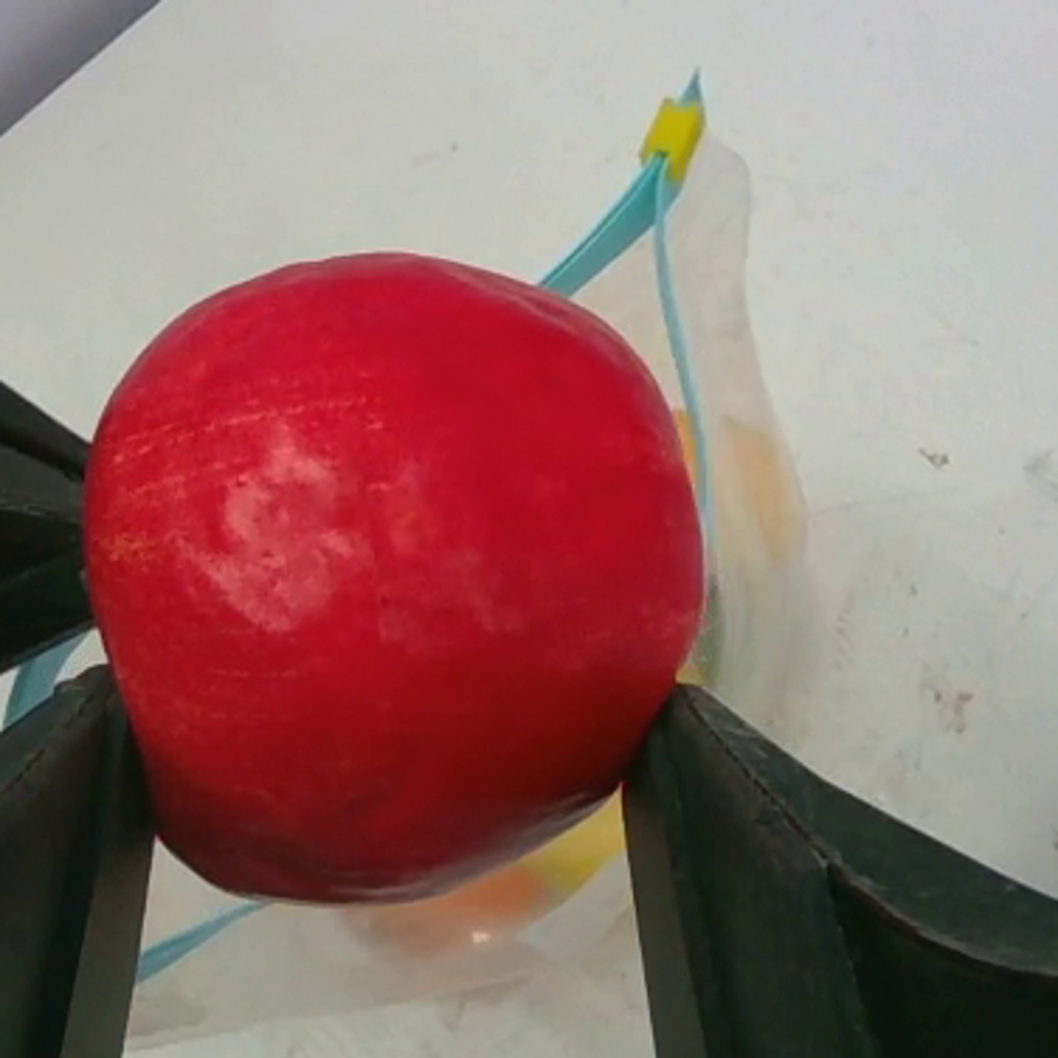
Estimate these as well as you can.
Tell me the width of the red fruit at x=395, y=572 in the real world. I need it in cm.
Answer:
~6.3 centimetres
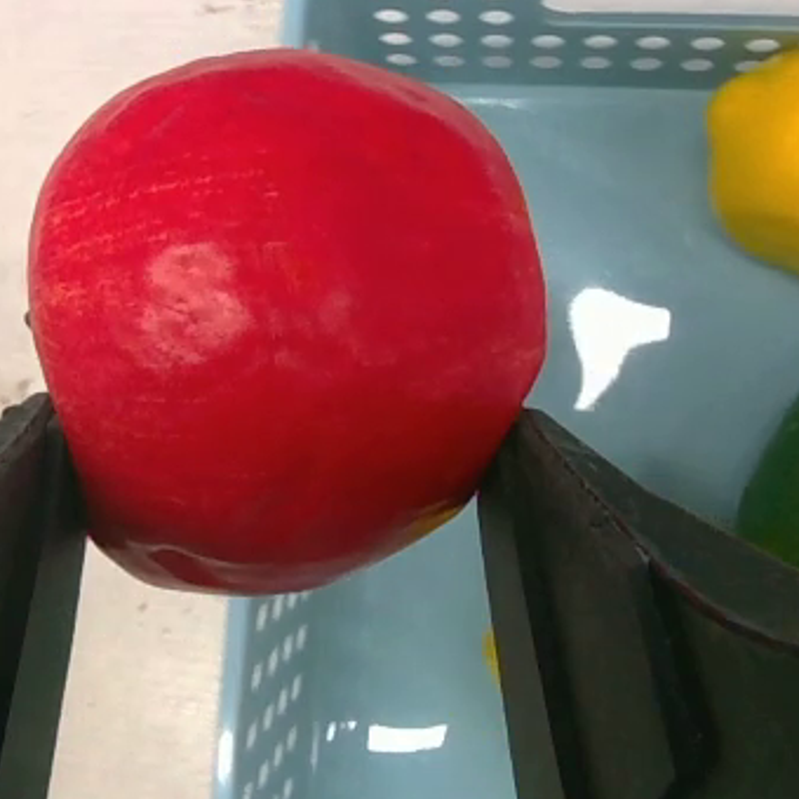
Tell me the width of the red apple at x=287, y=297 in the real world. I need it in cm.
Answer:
~6.3 centimetres
